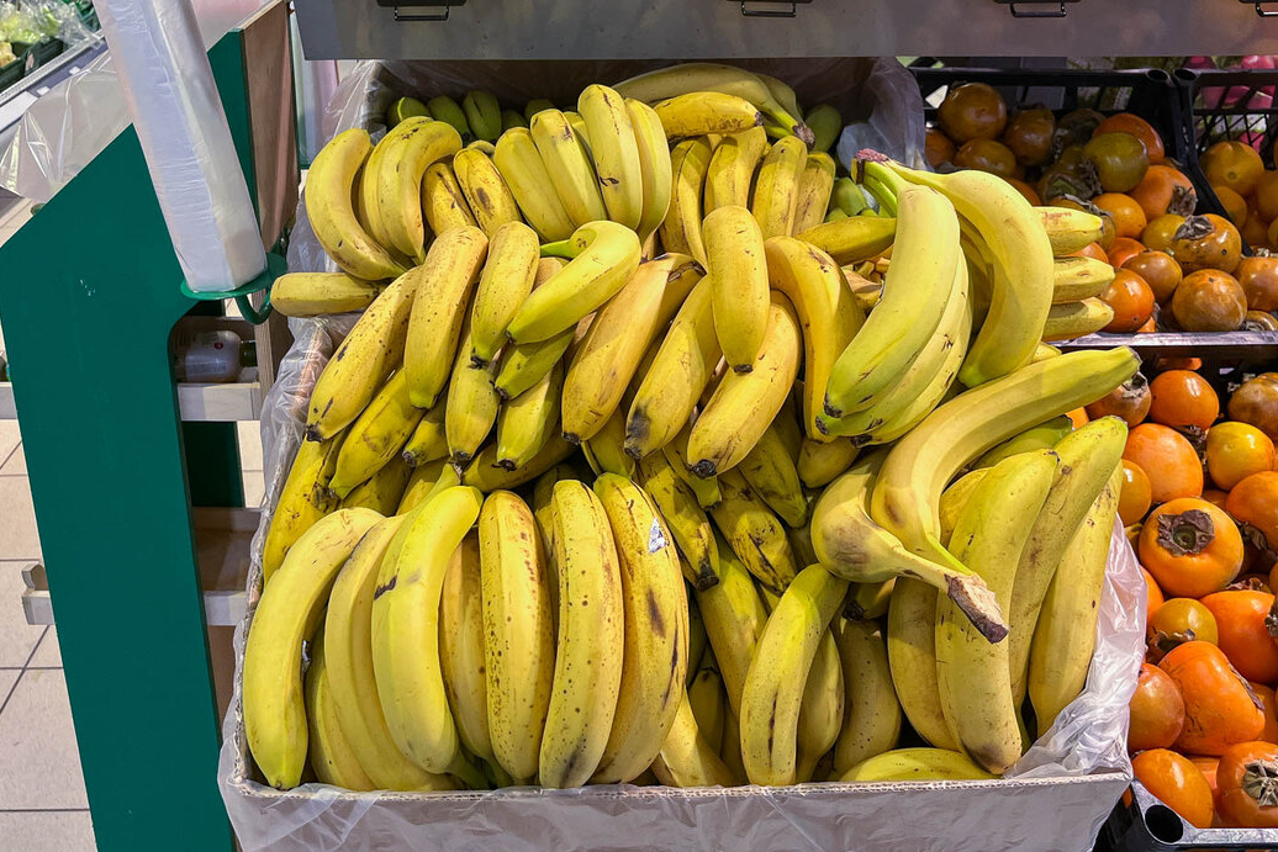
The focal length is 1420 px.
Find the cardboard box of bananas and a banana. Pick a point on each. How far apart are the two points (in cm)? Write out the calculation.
Cardboard box of bananas: pixel (679, 458), depth ≈ 86.4 cm
Banana: pixel (996, 566), depth ≈ 79.2 cm
Offset in the image plane ≈ 18.8 cm
Depth offset = 86.4 − 79.2 = 7.2 cm
Straight-line distance = √(offset in the image plane² + depth offset²) = √(18.8² + 7.2²) = 20.1 cm
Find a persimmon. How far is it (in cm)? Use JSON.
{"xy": [1212, 699], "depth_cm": 93.0}
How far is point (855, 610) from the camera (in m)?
0.86
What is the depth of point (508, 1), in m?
0.98
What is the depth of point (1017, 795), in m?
0.79
